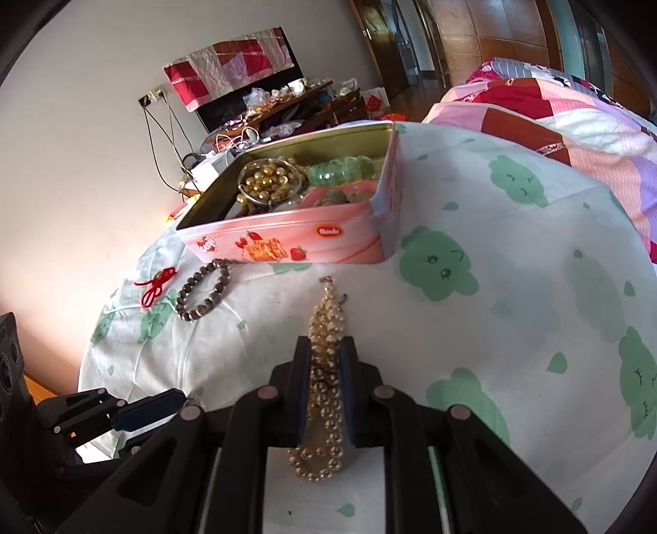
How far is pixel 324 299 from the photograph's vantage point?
153 millimetres

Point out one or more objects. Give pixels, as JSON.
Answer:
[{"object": "pearl necklace", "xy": [325, 370]}]

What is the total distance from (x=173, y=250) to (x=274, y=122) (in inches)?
52.92

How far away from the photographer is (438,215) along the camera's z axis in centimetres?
16.9

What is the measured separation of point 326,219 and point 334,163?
10.0 cm

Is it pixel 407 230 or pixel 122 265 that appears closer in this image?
pixel 407 230

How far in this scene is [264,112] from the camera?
1122mm

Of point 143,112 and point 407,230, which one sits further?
point 143,112

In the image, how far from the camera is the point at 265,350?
0.151 metres

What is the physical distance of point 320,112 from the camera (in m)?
1.391

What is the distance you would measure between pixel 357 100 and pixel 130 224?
5.870ft

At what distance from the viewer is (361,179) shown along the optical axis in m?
0.204

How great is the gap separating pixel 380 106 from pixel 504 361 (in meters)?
2.753

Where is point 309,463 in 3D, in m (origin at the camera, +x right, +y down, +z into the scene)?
(-0.005, 0.086, 0.096)

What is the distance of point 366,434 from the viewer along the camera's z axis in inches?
2.48

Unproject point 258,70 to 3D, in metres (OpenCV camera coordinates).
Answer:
(-0.401, -1.359, 1.161)

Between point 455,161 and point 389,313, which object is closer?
point 389,313

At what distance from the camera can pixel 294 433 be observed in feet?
0.204
